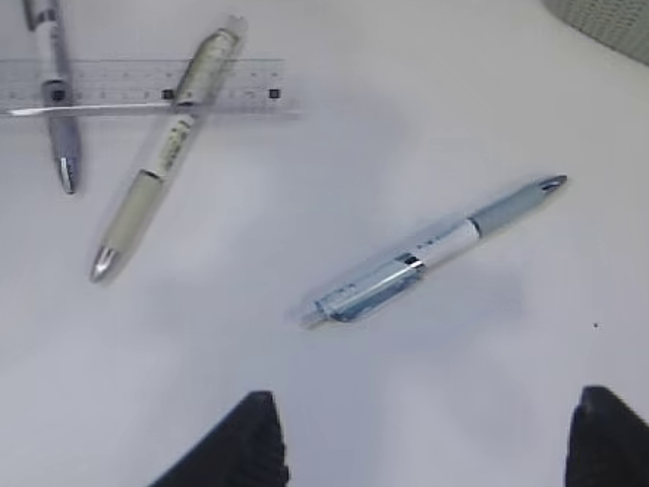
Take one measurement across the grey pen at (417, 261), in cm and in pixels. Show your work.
Actual size ≈ 14.4 cm
Edges: (308, 326), (563, 176)
Size in the image = sqrt((563 - 308)^2 + (326 - 176)^2) = 296 px
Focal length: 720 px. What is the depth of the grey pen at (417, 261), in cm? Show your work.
Distance from the camera = focal length * actual size / size in the image = 720 * 14.4 / 296 = 35.0 cm
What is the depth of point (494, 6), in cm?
39.0
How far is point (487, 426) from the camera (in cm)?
32.7
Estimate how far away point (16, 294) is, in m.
0.33
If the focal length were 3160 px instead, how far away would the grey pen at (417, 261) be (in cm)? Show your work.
Distance from the camera = focal length * actual size / size in the image = 3160 * 14.4 / 296 = 153.7 cm
